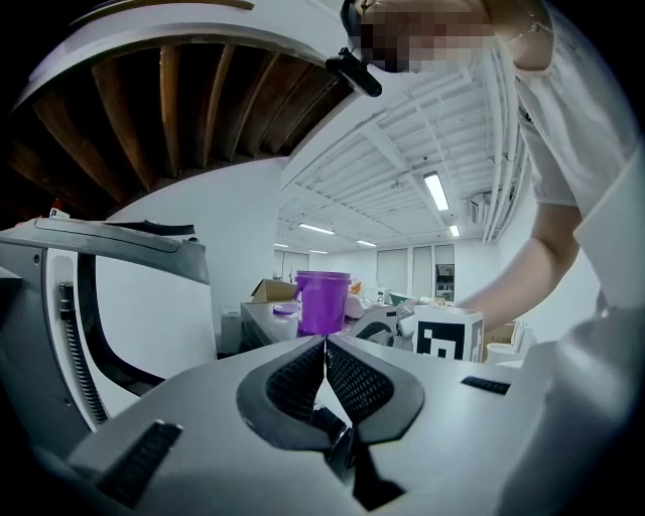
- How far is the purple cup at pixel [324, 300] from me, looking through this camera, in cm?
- 39.0 cm.
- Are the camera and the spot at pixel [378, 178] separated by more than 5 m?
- Nope.
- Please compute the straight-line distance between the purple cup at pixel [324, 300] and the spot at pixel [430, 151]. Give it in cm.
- 242.3 cm.
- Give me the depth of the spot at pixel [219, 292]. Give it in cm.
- 132.1 cm.
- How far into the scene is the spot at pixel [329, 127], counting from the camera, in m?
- 1.255 m.
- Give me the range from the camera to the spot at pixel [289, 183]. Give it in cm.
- 272.0 cm.
